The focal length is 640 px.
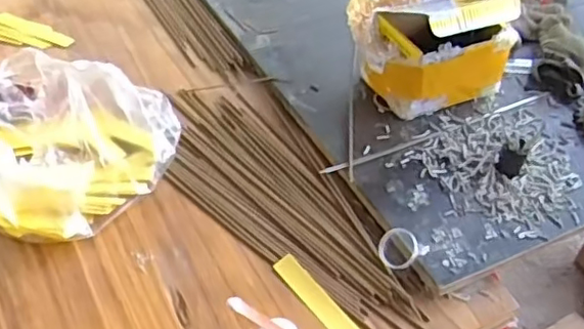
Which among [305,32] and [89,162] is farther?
[305,32]

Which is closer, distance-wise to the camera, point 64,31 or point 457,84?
point 457,84

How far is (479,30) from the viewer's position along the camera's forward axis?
2.456 feet

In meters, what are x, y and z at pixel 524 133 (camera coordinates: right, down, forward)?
(0.270, -0.036, 0.732)

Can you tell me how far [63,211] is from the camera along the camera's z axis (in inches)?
22.07

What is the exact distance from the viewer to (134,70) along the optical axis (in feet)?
2.659

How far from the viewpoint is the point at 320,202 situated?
65.5 centimetres

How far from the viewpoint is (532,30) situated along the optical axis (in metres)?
0.872

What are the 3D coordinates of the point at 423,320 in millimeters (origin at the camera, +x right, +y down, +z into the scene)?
(117, 137, 564)

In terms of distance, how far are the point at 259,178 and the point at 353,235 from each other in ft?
0.406

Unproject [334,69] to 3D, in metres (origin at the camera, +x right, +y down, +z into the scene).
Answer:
(0.054, -0.119, 0.792)

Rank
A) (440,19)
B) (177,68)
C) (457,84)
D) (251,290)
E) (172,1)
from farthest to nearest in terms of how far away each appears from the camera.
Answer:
(172,1) > (177,68) > (457,84) > (440,19) > (251,290)

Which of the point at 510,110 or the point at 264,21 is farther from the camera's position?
the point at 264,21

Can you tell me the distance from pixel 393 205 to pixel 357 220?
0.130ft

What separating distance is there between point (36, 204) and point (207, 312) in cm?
17.6

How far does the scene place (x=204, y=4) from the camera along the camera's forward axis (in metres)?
0.903

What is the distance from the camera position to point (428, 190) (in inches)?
25.82

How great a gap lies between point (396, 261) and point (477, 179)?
0.450 ft

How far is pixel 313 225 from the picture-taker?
0.633 m

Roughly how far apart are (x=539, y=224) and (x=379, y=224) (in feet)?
0.517

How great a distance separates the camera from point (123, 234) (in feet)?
2.026

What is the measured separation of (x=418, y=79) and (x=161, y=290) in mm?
356

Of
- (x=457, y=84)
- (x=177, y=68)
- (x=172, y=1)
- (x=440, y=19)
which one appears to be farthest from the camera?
(x=172, y=1)
